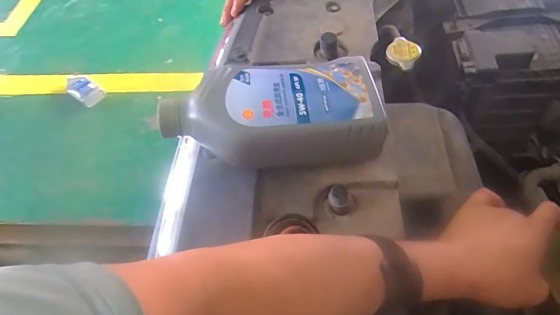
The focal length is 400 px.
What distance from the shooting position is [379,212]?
392 mm

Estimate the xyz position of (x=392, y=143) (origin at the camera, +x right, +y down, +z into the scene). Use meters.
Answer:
(0.134, -0.017, 0.475)

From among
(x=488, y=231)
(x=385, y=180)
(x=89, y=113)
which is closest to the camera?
(x=488, y=231)

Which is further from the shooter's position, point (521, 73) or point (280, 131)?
point (521, 73)

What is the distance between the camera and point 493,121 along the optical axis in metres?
0.660

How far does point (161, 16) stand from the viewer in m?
2.144

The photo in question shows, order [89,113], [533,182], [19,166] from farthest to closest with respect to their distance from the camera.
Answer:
[89,113] → [19,166] → [533,182]

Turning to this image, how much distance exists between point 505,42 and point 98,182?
154.2 centimetres

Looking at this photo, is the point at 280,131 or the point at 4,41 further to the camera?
the point at 4,41

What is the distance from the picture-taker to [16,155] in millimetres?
1653

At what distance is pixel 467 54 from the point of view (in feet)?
1.835

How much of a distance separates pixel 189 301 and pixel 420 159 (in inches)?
13.09

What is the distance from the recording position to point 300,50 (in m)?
0.525

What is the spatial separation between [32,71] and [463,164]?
219.8cm

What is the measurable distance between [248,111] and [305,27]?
0.231 meters

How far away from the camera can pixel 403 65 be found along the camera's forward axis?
49.2 cm

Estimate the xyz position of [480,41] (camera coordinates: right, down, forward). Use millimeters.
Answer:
(283, -164, 566)

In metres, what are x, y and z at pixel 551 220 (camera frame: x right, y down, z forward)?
(0.257, 0.060, 0.378)

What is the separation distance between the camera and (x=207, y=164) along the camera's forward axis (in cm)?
42.7

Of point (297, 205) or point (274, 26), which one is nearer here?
point (297, 205)

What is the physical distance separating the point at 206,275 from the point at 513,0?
0.702m

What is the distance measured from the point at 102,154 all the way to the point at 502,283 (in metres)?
1.645

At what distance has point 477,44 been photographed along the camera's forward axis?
56.5 centimetres
